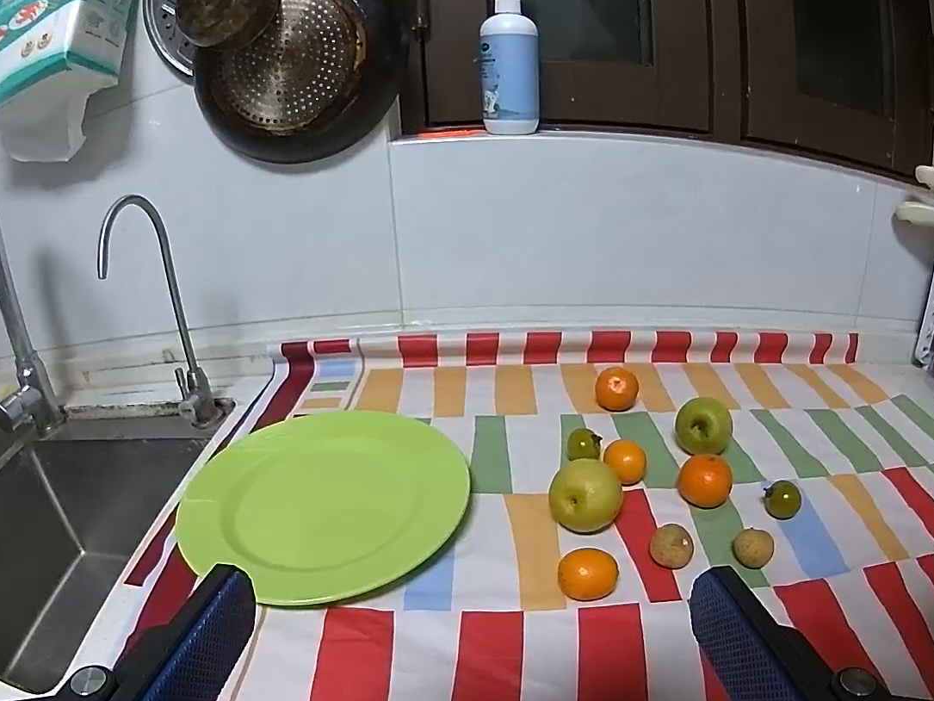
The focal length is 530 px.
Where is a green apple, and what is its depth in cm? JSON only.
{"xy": [703, 426], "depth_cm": 40.2}
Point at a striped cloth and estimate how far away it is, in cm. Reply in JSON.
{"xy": [479, 696], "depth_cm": 24.5}
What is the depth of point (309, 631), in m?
0.282
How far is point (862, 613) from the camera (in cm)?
25.4
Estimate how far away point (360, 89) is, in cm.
41.8
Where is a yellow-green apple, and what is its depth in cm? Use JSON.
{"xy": [584, 495], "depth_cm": 33.0}
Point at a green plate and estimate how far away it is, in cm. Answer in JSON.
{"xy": [324, 506], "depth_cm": 37.6}
